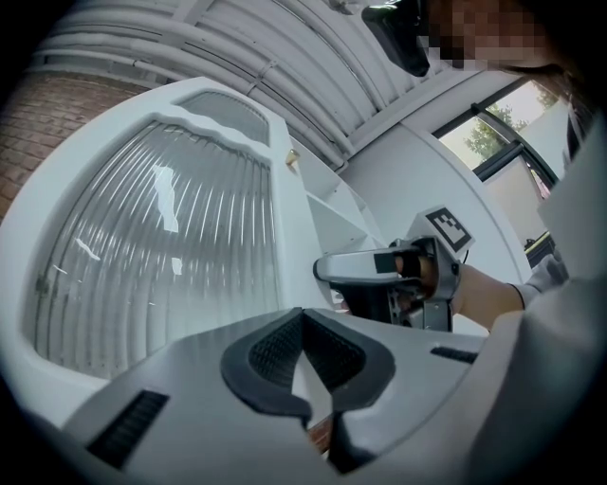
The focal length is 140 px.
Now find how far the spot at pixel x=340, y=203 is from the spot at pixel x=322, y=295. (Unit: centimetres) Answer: Around 59.9 cm, point to point.
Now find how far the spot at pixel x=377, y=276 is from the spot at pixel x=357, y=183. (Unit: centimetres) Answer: Around 148.5 cm, point to point.
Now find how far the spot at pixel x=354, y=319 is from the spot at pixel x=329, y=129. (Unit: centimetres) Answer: Around 128.9 cm, point to point.
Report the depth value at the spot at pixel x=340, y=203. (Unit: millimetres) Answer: The camera is 670 mm from the spot at pixel x=340, y=203.
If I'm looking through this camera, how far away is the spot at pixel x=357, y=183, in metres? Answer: About 1.371 m.
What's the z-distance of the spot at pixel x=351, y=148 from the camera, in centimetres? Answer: Roughly 113.2 cm from the viewpoint.
